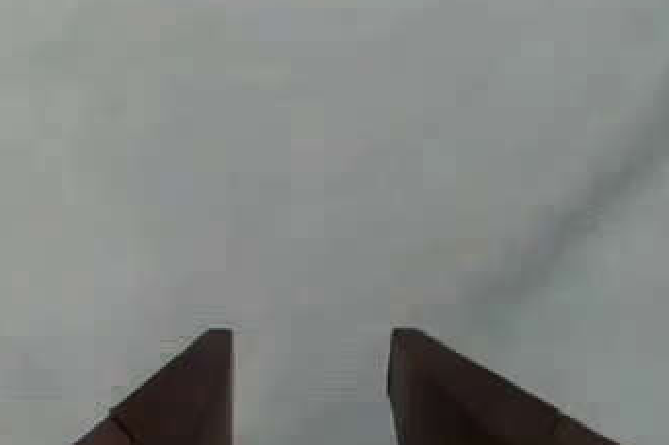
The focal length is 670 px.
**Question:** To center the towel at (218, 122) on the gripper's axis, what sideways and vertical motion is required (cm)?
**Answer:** Shift 2.0 centimeters to the left and 2.7 centimeters up.

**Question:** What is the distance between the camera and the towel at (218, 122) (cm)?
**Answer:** Roughly 16.5 centimeters from the viewpoint.

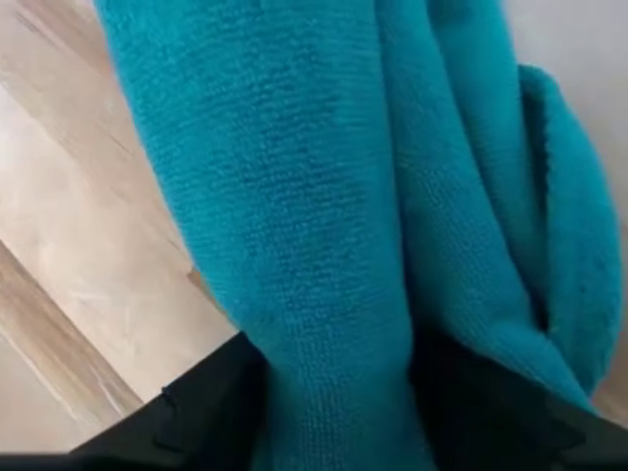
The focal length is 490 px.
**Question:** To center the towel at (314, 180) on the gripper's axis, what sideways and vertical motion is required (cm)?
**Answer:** Shift 0.8 centimeters to the left and 4.2 centimeters up.

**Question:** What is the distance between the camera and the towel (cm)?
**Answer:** Roughly 7.9 centimeters from the viewpoint.

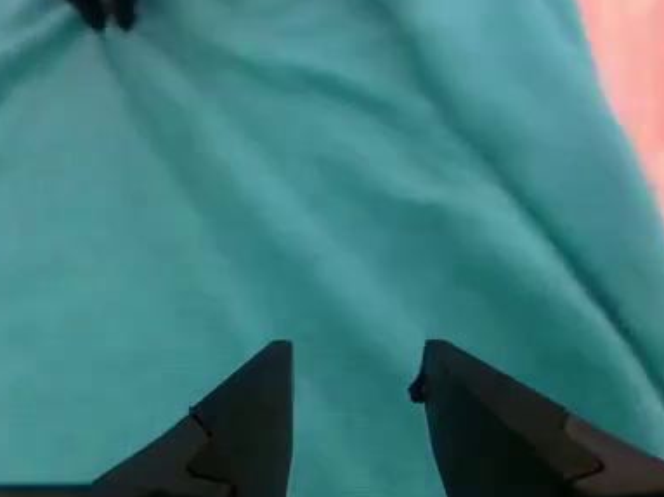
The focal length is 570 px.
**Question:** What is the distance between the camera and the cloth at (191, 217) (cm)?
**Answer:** Roughly 21.8 centimeters from the viewpoint.

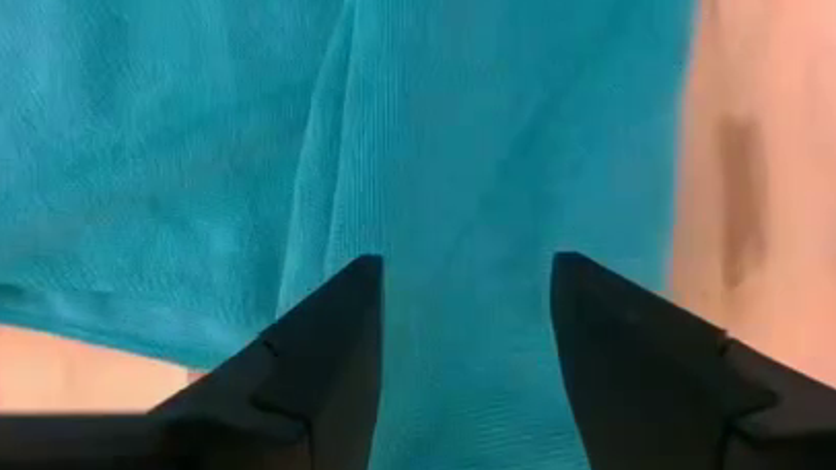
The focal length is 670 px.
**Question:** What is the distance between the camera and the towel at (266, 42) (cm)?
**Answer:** Roughly 16.0 centimeters from the viewpoint.

